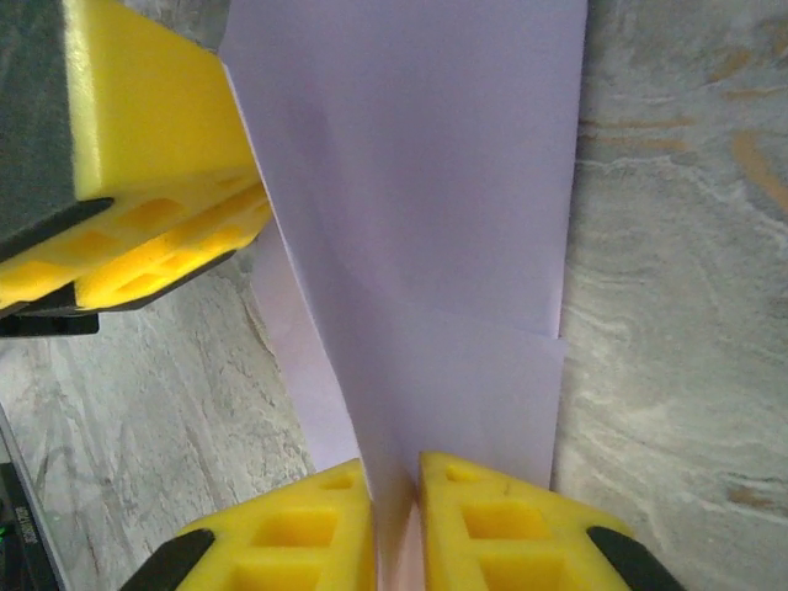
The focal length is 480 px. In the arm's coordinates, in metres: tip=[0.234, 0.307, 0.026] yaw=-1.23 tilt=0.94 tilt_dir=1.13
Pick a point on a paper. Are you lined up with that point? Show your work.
Paper: pixel (411, 126)
Spot straight below the gripper: (401, 478)
Gap right in the picture ≈ 0.004 m
Gap up in the picture ≈ 0.072 m
Picture right, in the arm's axes = (cos(yaw), sin(yaw)) = (cos(-1.23), sin(-1.23)) = (0.334, -0.942)
Picture up, in the arm's axes = (-sin(yaw), cos(yaw)) = (0.942, 0.334)
Move = gap right · picture right + gap up · picture up = 0.004 · (0.334, -0.942) + 0.072 · (0.942, 0.334) = (0.069, 0.020) m
Target = tip + move = (0.234, 0.307) + (0.069, 0.020) = (0.303, 0.327) m
Distance to move = √(0.069² + 0.020²) = 0.072 m
Lined up (within 0.02 m)? 0.072 ≥ 0.02, so no
